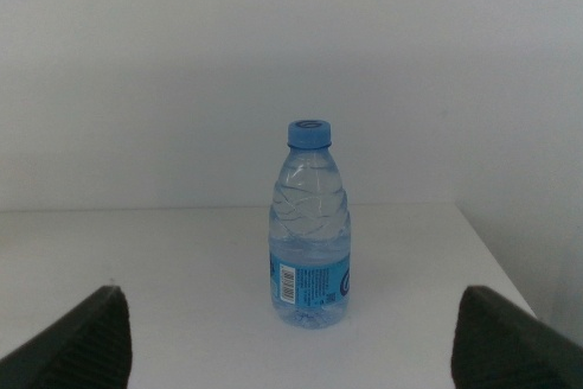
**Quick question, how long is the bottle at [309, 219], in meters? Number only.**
0.162

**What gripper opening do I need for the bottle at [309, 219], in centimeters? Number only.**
6.1

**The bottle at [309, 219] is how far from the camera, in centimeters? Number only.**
39.3

